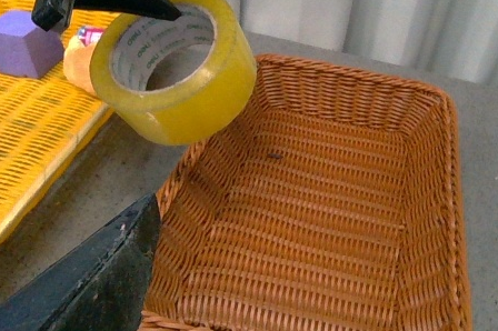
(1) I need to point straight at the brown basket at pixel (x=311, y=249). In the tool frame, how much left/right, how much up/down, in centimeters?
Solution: Right by 0.3 centimeters / down by 23.0 centimeters.
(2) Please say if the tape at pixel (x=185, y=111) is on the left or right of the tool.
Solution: Left.
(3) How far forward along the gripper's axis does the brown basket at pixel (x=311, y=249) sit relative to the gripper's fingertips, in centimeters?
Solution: 19.3 centimeters.
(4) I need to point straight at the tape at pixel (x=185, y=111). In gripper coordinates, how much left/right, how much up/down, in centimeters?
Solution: Left by 8.1 centimeters / down by 7.6 centimeters.
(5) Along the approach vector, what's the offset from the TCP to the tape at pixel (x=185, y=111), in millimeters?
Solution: 168 millimeters.
